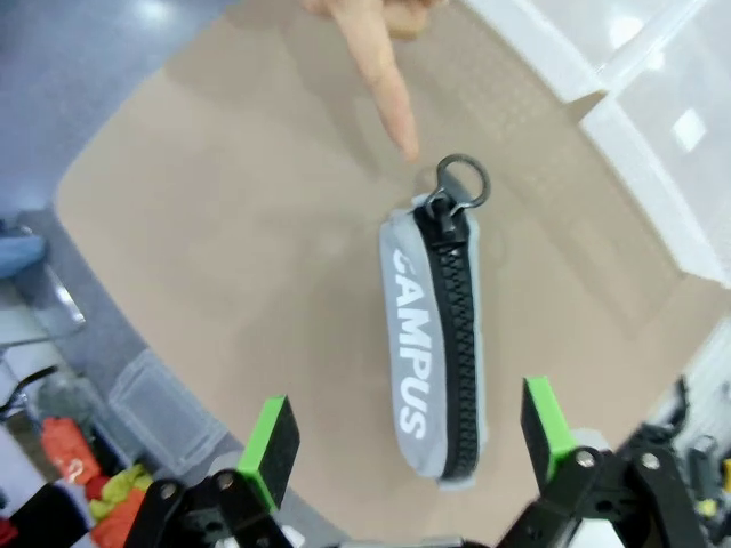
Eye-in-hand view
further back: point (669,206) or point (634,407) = Point (634,407).
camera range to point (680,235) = 31 cm.
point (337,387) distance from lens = 35 cm.
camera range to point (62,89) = 118 cm.
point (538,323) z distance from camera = 35 cm.
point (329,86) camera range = 33 cm.
